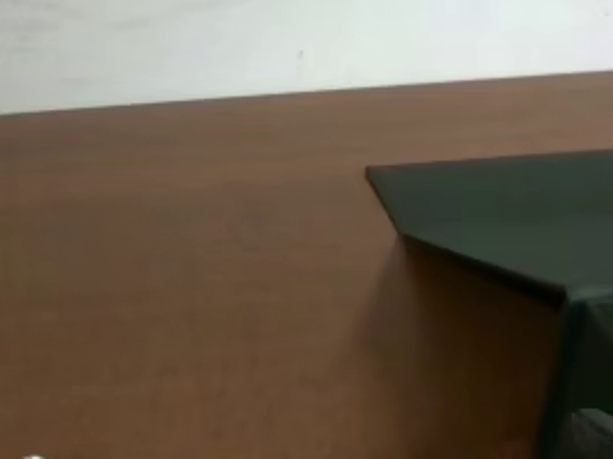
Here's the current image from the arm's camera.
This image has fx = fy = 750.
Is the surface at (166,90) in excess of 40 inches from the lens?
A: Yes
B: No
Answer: B
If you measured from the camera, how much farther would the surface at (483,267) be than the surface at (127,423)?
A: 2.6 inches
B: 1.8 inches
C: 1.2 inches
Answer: A
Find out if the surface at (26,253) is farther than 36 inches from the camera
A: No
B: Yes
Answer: A
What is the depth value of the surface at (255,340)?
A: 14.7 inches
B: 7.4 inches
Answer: A
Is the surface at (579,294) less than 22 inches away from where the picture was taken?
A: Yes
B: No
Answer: A
